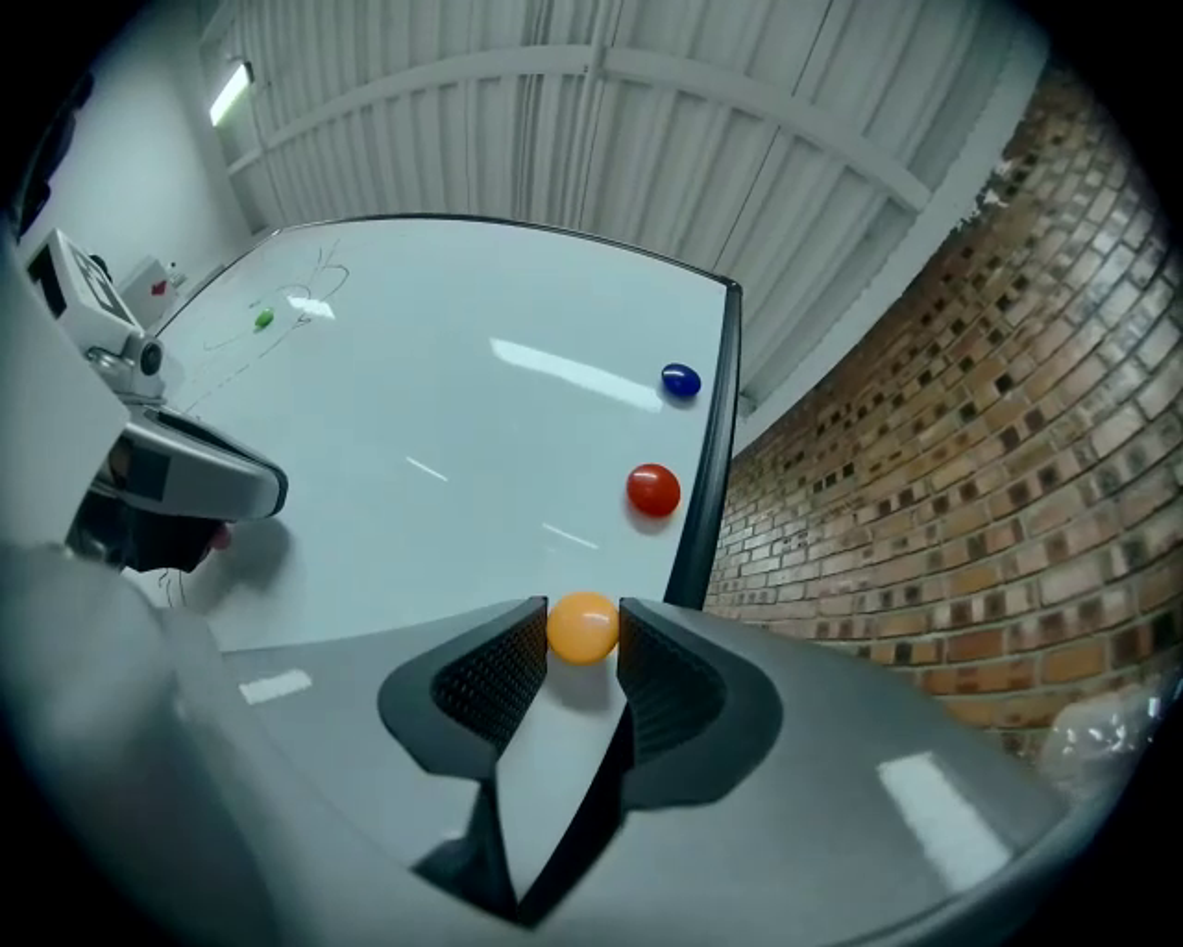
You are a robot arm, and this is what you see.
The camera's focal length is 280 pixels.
Is the width of the red magnet at 653,489 above 50 millimetres?
a. Yes
b. No
b
The blue magnet at 681,381 to the orange magnet at 583,627, how far?
a. 324 millimetres
b. 163 millimetres
b
the red magnet at 653,489 or the orange magnet at 583,627 nearer to camera
a. the red magnet
b. the orange magnet
b
